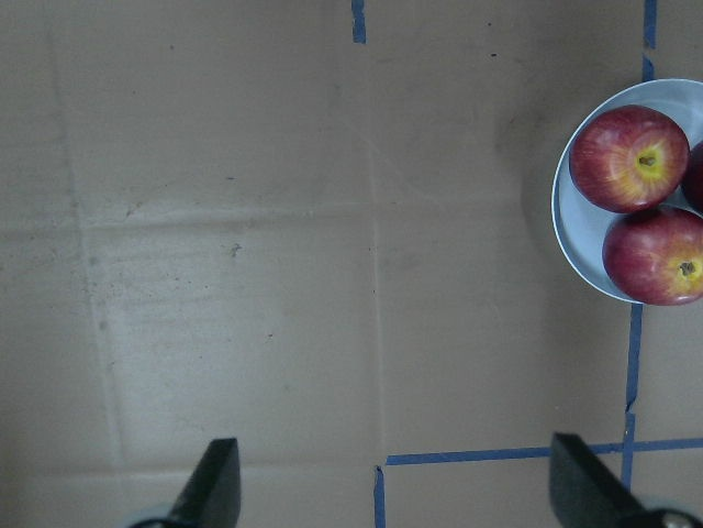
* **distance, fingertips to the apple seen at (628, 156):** 302 millimetres
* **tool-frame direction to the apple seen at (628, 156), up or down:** up
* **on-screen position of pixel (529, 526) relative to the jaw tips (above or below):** below
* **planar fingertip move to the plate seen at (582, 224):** right: 179 millimetres, up: 63 millimetres
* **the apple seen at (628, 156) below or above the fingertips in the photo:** above
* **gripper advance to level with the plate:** 281 millimetres
